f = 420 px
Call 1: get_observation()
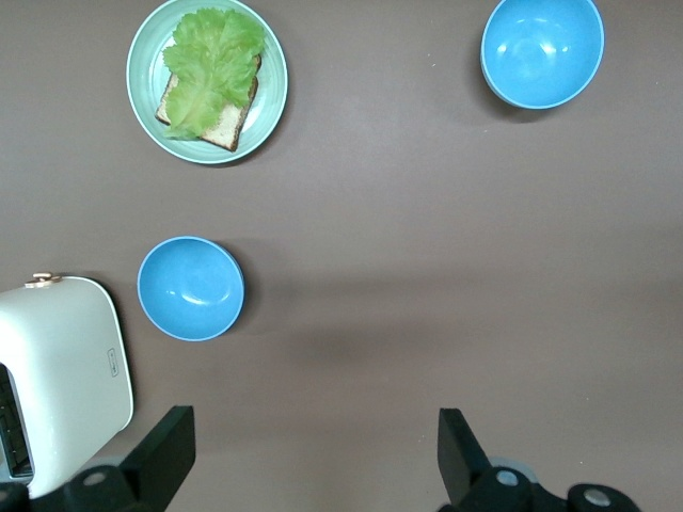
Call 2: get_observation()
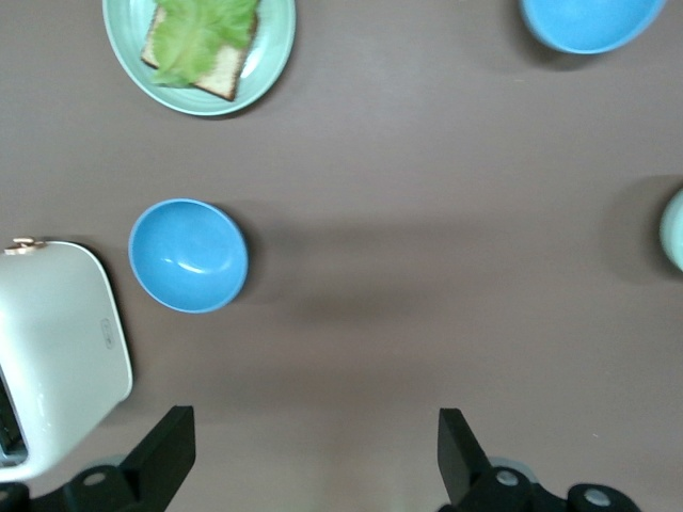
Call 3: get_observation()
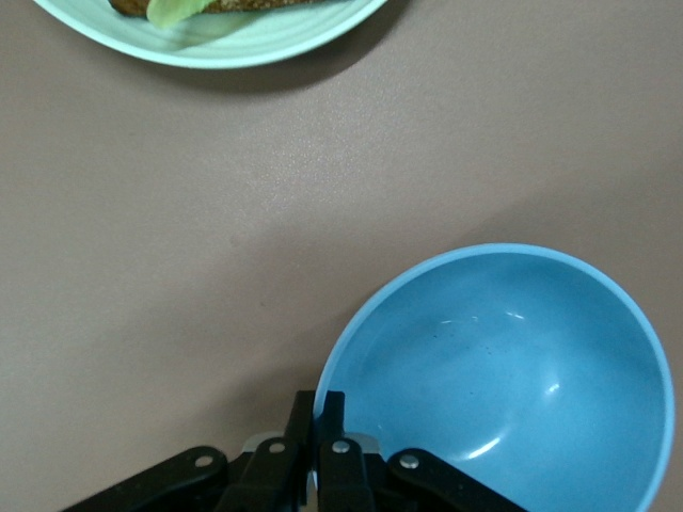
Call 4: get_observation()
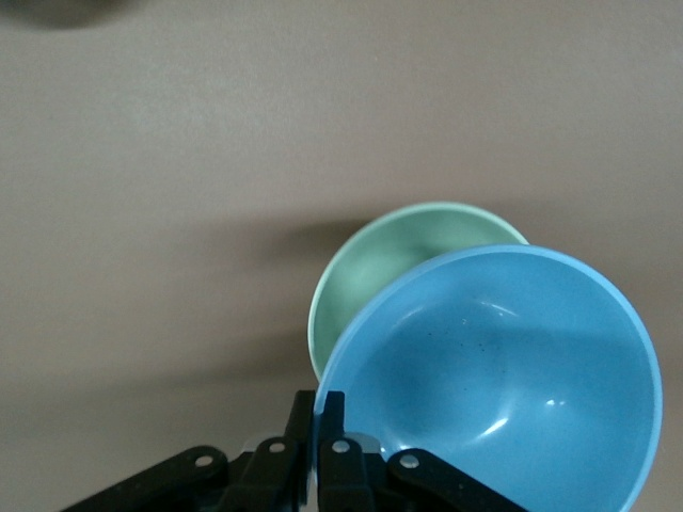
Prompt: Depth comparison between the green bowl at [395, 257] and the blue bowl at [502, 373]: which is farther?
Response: green bowl

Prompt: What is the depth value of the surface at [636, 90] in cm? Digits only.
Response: 26.0

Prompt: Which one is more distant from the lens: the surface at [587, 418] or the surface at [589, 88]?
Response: surface at [589, 88]

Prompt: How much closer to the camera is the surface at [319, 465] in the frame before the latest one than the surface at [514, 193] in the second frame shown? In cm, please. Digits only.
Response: 38.0

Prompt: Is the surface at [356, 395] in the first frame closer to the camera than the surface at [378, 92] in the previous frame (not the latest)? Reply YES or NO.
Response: NO

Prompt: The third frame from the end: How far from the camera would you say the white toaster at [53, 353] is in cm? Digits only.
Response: 42.0

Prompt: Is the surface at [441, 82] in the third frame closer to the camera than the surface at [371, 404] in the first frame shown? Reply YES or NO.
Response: YES

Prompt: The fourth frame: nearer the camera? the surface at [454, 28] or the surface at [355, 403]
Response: surface at [355, 403]

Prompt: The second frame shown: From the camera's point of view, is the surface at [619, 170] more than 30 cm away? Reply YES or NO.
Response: YES

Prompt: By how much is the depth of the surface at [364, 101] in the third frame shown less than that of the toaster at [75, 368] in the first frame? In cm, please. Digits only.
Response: 28.9

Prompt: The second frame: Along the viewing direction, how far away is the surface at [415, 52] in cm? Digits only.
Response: 45.1

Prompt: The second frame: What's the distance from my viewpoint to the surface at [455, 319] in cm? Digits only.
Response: 53.5

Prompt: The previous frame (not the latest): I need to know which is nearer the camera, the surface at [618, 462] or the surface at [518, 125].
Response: surface at [618, 462]

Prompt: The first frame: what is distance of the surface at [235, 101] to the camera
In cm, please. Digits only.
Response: 50.2

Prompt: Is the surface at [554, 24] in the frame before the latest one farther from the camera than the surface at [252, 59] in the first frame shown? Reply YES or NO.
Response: NO

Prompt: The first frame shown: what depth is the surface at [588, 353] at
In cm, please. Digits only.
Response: 56.3

